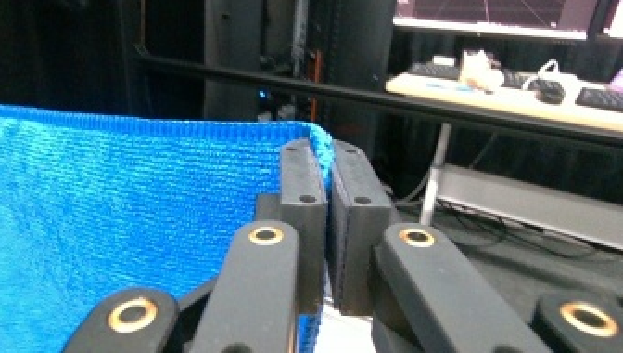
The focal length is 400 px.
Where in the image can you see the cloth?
(76, 223)

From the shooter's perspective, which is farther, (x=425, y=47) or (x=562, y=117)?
(x=425, y=47)

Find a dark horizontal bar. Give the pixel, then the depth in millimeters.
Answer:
(449, 108), 936 millimeters

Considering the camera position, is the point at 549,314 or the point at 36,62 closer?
the point at 549,314

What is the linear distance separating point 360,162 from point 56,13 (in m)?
1.390

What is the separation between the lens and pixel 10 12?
103.7 cm

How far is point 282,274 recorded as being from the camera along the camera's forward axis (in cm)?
6.1

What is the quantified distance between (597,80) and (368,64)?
859mm

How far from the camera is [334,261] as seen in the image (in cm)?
8.7

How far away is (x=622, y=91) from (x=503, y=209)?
0.543 metres

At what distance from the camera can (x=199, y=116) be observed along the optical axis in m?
1.570

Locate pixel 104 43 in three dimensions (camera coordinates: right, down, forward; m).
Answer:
(-0.701, -0.450, 1.300)

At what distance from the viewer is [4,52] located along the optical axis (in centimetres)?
105.2

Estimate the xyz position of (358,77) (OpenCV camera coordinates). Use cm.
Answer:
(18.7, -39.8, 161.0)

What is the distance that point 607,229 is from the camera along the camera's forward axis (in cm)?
137.9

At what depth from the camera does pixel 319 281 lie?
8.4cm

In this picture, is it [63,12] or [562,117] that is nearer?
[562,117]

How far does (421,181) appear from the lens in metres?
1.916

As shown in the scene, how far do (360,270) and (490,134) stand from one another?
1.845 m
